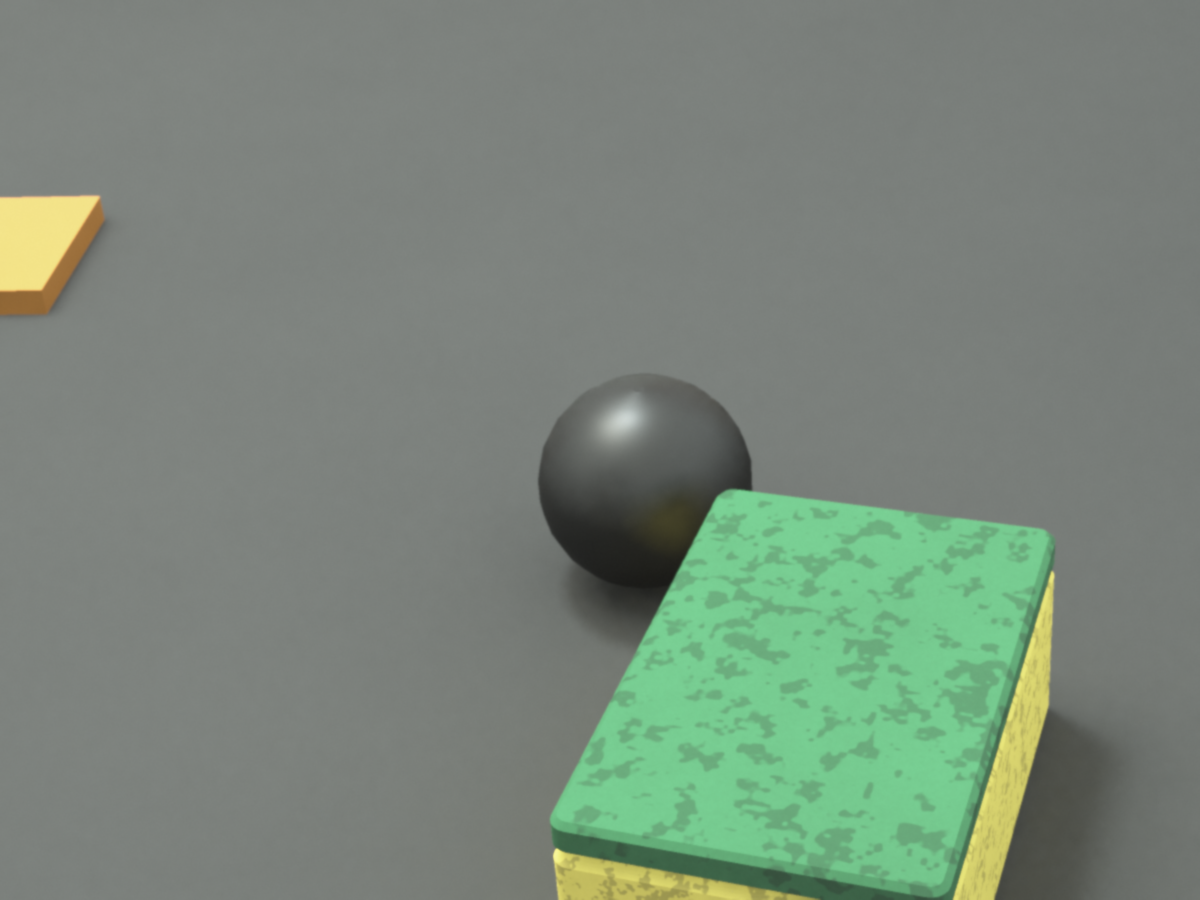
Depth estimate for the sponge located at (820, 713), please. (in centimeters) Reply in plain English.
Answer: Estimated at 34.5 cm.
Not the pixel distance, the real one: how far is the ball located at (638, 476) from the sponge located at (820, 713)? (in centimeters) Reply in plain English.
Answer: Estimated: 8.0 cm.
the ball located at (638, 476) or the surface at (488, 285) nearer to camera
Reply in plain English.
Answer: The ball located at (638, 476) is closest.
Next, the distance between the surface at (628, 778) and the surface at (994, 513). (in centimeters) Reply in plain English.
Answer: The distance is about 14.0 cm.
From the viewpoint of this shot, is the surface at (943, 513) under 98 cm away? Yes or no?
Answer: yes
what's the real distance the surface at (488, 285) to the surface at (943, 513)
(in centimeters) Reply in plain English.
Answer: 14.0 cm
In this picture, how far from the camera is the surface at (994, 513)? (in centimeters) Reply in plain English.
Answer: The surface at (994, 513) sits about 45.0 cm away.
